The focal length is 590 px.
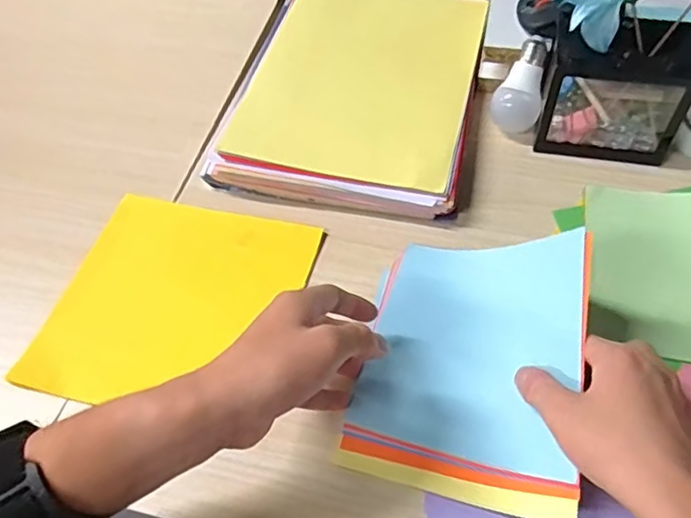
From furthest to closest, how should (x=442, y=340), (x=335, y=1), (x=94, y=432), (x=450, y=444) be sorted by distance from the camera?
(x=335, y=1), (x=442, y=340), (x=450, y=444), (x=94, y=432)

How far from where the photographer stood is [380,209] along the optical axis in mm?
534

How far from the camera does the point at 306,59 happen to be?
0.612 m

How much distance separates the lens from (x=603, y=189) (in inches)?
20.88

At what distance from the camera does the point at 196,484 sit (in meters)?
0.409

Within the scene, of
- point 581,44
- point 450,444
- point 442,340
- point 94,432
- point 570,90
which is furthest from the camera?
point 570,90

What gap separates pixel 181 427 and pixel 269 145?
11.89 inches

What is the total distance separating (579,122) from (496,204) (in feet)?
0.373

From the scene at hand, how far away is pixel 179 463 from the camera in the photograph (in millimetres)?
315

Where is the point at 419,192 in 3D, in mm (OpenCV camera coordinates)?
(65, -58, 512)

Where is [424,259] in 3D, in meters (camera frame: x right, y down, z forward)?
(0.066, 0.000, 0.489)

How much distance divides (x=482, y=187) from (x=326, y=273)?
17.0 centimetres

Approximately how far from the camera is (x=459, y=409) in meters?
0.419

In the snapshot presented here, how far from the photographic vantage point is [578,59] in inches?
19.89

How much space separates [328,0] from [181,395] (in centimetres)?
51.2

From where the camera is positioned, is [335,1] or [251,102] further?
[335,1]

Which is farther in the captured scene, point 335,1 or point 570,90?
point 335,1

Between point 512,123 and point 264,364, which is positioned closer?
point 264,364

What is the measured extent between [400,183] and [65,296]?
0.295m

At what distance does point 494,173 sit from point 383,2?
0.251 m

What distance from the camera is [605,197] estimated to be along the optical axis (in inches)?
20.63

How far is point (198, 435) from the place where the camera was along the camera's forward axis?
305 millimetres

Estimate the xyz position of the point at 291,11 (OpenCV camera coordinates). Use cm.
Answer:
(-5.8, -27.1, 66.3)
